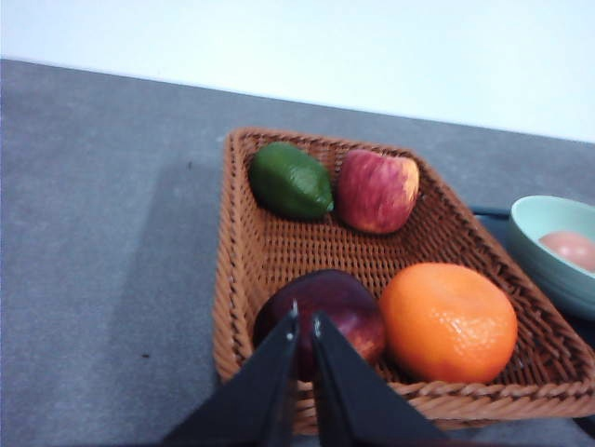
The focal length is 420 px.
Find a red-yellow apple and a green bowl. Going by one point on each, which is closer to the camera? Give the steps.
Red-yellow apple: at (376, 185), depth ≈ 34.1 cm
Green bowl: at (537, 216), depth ≈ 40.2 cm
Comparison: 34.1 < 40.2
Answer: red-yellow apple
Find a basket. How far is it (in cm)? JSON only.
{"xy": [246, 283], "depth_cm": 22.9}
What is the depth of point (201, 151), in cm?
48.8
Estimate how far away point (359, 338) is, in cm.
20.4
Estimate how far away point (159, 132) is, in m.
0.510
